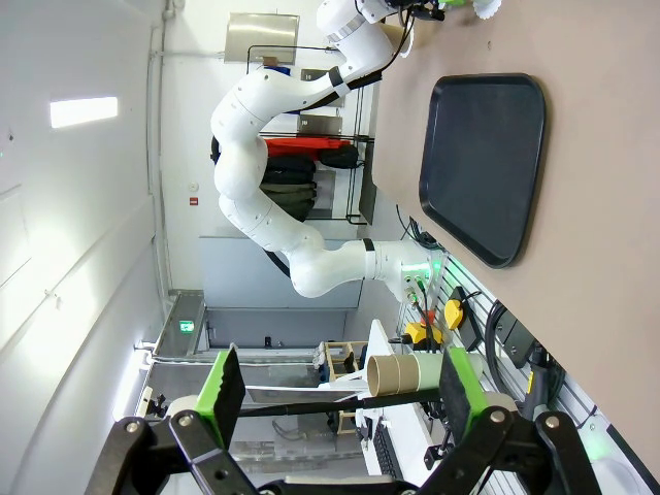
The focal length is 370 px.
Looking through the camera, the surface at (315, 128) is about 165 in away.
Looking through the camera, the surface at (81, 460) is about 91 in away.
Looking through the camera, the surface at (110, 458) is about 3 in away.
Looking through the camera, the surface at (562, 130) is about 14 in away.
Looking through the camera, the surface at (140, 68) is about 126 in away.
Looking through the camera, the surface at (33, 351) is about 72 in away.
